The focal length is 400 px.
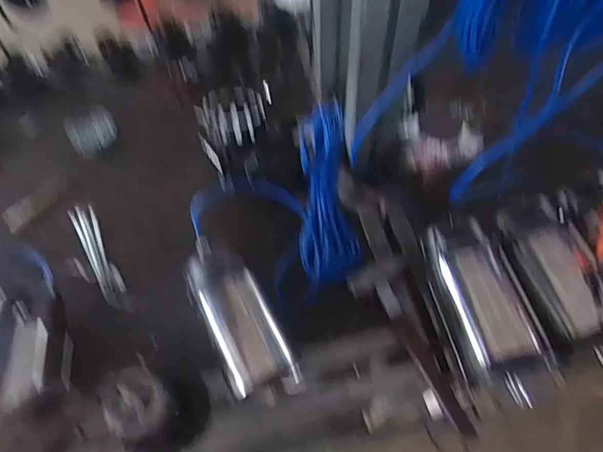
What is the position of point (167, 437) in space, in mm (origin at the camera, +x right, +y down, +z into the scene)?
(-204, 322, 615)

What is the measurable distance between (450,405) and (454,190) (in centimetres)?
35.2

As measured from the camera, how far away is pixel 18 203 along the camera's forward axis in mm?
888

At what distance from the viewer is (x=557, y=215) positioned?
2.225ft

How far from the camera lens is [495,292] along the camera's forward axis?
25.11 inches

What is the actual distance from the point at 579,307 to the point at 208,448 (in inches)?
46.35

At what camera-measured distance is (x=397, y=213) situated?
824 mm

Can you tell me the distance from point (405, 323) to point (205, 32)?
3.154 feet

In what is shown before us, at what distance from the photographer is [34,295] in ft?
2.29

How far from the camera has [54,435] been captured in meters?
0.43

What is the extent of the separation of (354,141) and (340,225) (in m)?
0.16

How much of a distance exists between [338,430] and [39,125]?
3.957 feet

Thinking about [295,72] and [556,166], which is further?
[295,72]

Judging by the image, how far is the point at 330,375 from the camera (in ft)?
4.32

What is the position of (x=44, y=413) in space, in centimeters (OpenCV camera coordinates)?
(-28.1, 20.5, 44.3)

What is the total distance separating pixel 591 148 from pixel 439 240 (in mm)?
343

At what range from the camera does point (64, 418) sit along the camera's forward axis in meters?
0.45

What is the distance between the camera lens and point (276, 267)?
0.77 metres

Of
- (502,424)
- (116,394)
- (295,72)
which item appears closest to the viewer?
(116,394)

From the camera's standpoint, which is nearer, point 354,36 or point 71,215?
point 354,36

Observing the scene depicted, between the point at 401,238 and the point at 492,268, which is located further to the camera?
the point at 401,238

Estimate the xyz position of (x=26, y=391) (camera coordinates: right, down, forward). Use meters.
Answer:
(-0.414, 0.250, 0.610)

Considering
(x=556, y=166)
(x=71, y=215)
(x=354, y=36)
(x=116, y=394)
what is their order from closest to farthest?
1. (x=116, y=394)
2. (x=354, y=36)
3. (x=556, y=166)
4. (x=71, y=215)
